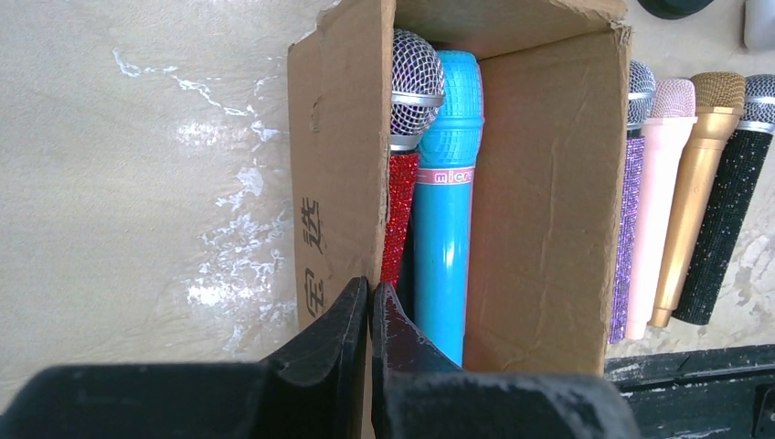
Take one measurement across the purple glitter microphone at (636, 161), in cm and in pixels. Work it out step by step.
Physical span ≈ 23.1 cm
Edge pixels: (622, 338), (644, 64)
Span in the image = sqrt((644 - 622)^2 + (338 - 64)^2) = 275 px
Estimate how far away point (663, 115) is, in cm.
31.1
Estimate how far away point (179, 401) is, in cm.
3.1
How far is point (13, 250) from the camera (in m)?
0.242
